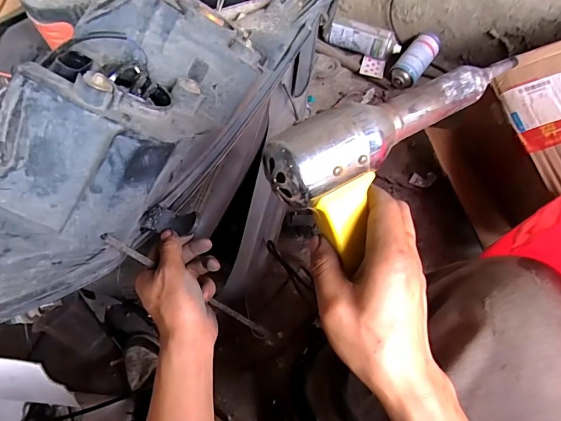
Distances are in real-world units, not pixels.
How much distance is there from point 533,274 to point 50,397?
1.863ft

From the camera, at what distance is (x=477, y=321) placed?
0.291 metres

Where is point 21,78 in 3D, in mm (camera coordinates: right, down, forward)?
(-197, -100, 289)

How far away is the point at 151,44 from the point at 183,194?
0.538 feet

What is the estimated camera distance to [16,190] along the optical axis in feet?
1.047

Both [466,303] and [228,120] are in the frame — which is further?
[228,120]

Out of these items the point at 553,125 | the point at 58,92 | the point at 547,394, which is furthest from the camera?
the point at 553,125

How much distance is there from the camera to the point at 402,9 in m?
0.866

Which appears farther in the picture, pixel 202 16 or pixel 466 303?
pixel 202 16

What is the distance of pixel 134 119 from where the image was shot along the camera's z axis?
334 mm

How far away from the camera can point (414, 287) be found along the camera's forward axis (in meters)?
0.245

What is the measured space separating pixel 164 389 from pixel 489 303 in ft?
0.872

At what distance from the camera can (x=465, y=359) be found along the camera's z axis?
0.286 meters

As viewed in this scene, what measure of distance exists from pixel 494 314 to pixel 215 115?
1.105 ft

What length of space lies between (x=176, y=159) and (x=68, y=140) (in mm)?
101

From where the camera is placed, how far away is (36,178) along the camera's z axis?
12.51 inches

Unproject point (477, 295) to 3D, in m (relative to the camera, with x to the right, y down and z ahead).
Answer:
(0.158, 0.068, 0.304)

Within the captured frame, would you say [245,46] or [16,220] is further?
[245,46]

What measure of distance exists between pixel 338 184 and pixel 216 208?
0.871ft

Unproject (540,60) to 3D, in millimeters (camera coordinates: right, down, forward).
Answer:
(420, -243, 612)

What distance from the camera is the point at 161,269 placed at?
1.192 feet

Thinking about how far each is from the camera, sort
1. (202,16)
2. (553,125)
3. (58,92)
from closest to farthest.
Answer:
1. (58,92)
2. (202,16)
3. (553,125)

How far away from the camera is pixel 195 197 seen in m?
0.482
